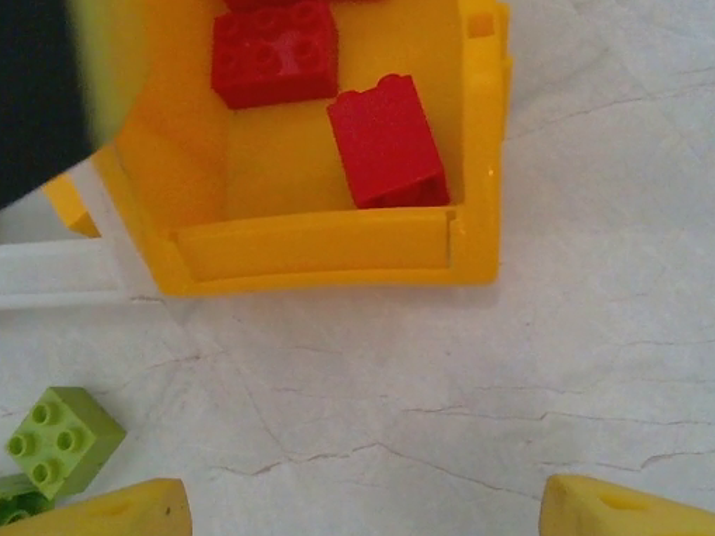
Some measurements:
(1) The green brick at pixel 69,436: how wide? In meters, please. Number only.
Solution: 0.035
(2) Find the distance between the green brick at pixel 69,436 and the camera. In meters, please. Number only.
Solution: 0.215
